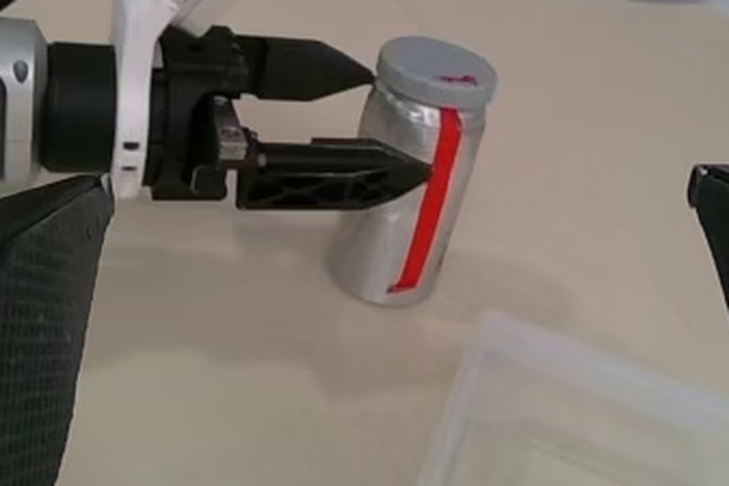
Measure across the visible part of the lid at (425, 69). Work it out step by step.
True size ≈ 4.8 cm
Edge pixels: (379, 54), (494, 92)
Size in the image = sqrt((494 - 379)^2 + (92 - 54)^2) = 121 px
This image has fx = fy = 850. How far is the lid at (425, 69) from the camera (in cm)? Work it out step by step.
Depth = focal length * true size / size in the image = 850 * 4.8 / 121 = 33.7 cm
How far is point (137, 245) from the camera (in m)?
0.37
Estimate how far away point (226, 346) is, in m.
0.33
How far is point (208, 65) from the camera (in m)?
0.30
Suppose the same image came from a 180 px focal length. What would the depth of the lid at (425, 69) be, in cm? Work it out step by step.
Depth = focal length * true size / size in the image = 180 * 4.8 / 121 = 7.1 cm
